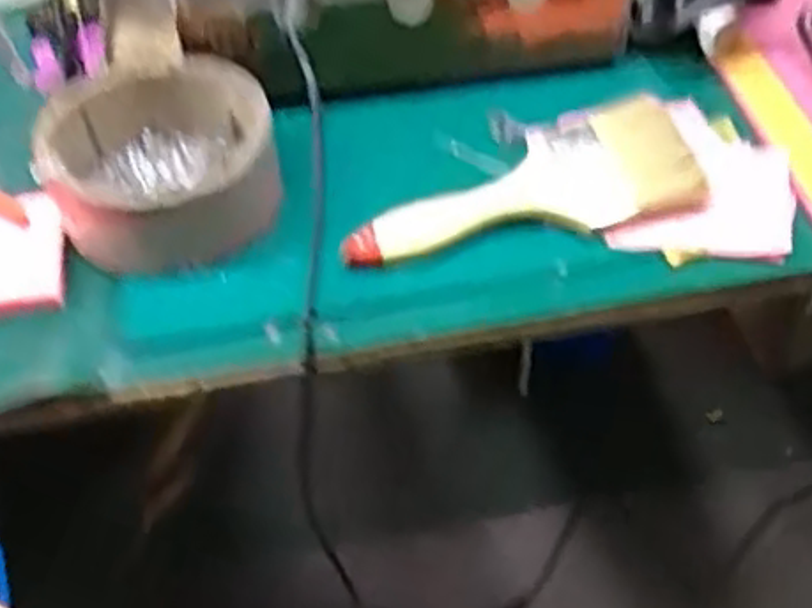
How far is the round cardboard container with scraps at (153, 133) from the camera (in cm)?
55.2
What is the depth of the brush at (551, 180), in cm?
55.0
